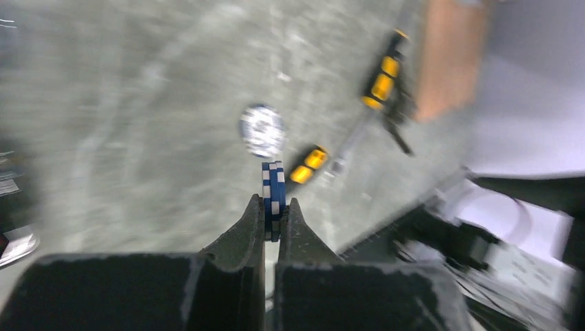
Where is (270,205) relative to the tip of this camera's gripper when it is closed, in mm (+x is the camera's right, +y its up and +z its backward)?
(-3, 2, 25)

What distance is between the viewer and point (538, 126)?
650mm

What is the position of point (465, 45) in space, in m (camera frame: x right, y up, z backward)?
(0.317, 0.221, -0.537)

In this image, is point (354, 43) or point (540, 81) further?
point (540, 81)

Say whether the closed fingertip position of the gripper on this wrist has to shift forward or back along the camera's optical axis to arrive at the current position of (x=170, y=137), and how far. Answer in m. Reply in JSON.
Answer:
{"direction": "forward", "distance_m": 0.080}

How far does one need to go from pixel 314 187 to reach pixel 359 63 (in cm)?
15.9

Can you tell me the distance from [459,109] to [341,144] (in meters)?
0.392

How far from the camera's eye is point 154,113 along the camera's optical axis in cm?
21.6

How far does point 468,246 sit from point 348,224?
0.231 m

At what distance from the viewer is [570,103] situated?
603 mm

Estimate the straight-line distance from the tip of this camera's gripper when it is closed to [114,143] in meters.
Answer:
0.132

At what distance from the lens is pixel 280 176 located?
5.25 inches

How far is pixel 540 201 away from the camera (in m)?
0.226

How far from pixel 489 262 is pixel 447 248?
0.223 ft

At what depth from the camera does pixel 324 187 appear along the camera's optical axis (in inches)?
14.94

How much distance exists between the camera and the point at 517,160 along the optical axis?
695 millimetres

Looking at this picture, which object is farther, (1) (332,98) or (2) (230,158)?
(1) (332,98)

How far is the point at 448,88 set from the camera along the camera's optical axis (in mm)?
534

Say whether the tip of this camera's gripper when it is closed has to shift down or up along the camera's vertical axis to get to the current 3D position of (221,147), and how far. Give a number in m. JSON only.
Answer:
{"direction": "up", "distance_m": 0.035}

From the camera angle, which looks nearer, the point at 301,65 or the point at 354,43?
the point at 301,65

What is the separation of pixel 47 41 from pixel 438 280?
0.220 meters

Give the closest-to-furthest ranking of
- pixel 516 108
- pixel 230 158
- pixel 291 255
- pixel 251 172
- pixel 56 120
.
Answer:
pixel 291 255
pixel 56 120
pixel 230 158
pixel 251 172
pixel 516 108

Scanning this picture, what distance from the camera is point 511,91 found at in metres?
0.669

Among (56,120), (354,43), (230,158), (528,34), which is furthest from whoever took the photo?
(528,34)

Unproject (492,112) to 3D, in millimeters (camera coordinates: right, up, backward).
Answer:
(483, 131, -708)

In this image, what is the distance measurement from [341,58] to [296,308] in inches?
13.27

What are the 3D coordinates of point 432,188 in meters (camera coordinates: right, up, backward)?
(0.306, -0.046, -0.647)
